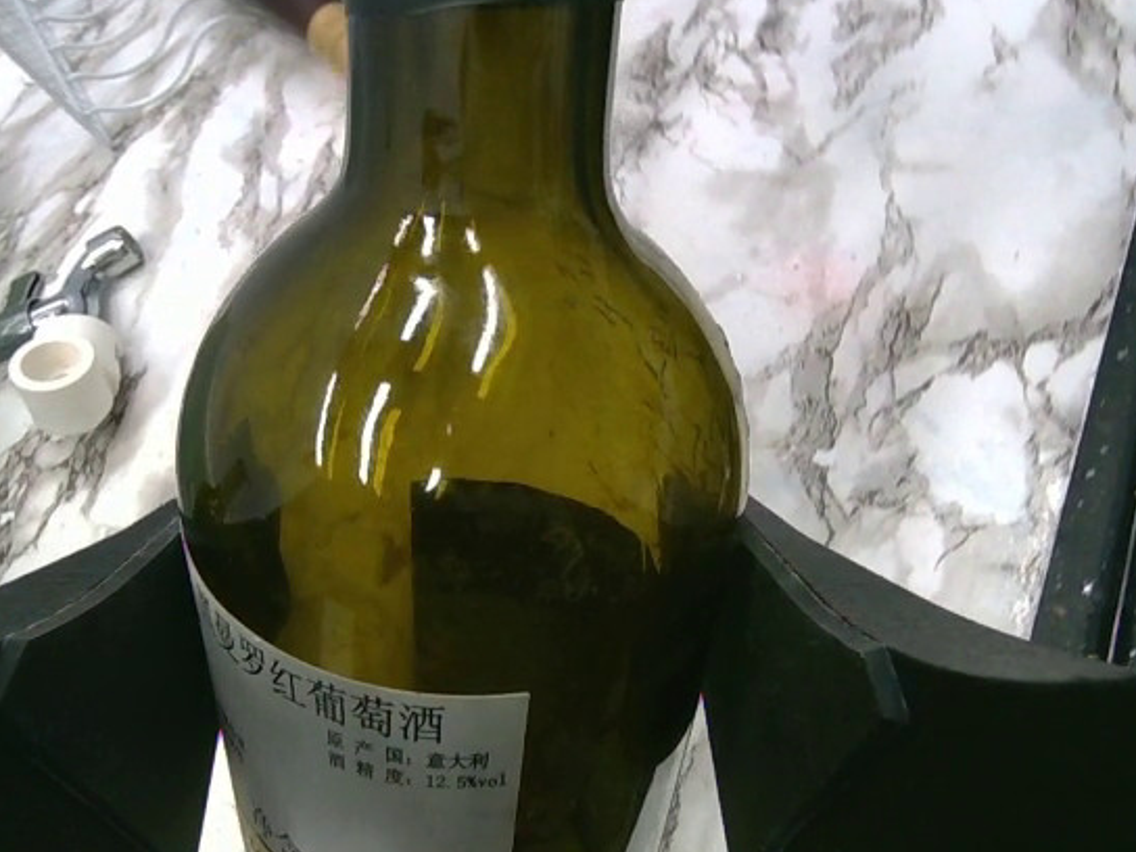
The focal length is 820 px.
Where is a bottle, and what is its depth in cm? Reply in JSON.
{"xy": [464, 424], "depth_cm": 8.1}
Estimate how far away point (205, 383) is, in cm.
9.6
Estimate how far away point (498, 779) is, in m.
0.090
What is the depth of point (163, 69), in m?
0.502
